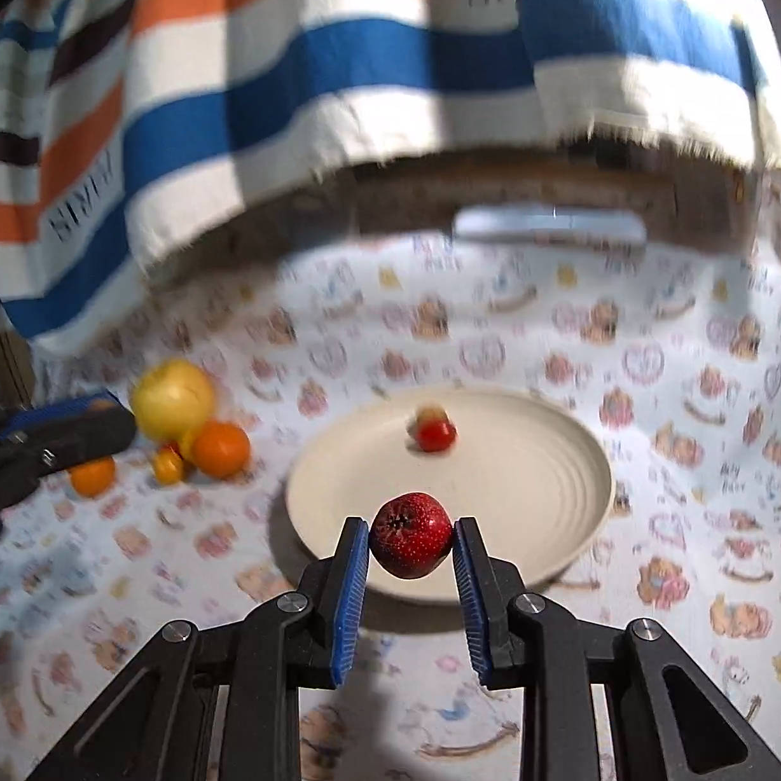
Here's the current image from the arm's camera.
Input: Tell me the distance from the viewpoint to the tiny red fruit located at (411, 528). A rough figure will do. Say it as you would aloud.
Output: one hundred sixteen millimetres
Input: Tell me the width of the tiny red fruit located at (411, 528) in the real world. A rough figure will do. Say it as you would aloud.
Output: twenty-six millimetres
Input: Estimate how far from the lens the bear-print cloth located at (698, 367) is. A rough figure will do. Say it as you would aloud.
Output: two hundred forty-one millimetres
